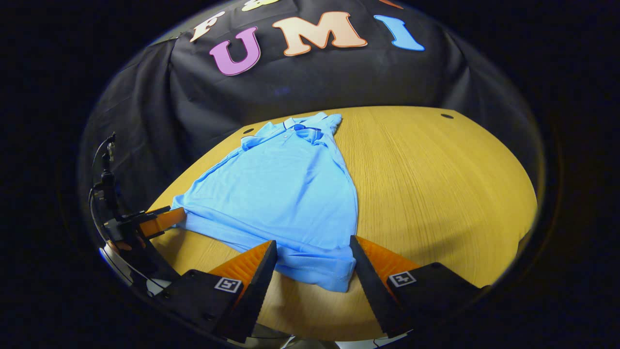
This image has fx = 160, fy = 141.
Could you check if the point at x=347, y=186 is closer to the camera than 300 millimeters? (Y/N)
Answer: Y
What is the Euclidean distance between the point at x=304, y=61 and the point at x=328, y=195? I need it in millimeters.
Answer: about 659 millimeters
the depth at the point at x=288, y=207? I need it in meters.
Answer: about 0.21 meters
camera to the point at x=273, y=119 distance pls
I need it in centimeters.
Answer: about 72 centimeters
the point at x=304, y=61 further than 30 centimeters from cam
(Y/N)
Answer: Y
